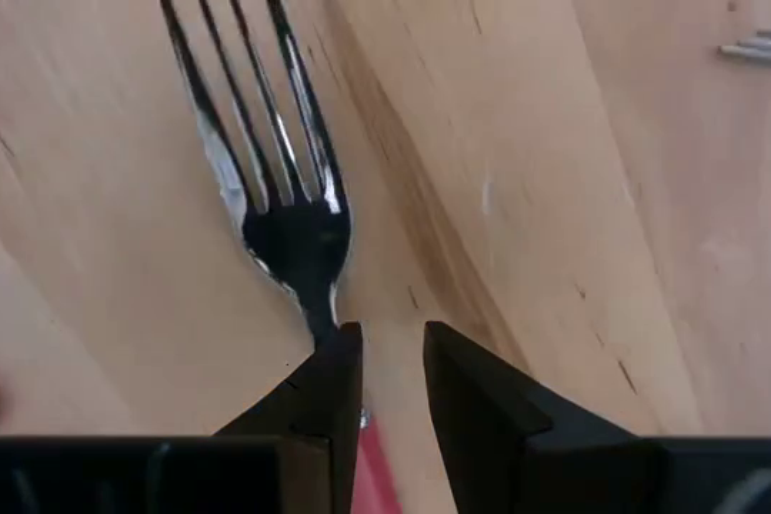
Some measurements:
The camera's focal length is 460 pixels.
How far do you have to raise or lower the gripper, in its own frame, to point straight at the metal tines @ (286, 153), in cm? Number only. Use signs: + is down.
-4.2
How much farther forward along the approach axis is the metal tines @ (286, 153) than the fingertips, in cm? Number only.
0.9
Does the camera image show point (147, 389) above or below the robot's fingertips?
below
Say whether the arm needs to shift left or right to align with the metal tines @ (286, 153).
left
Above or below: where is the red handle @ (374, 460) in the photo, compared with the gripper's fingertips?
below
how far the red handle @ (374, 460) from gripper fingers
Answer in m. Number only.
0.040
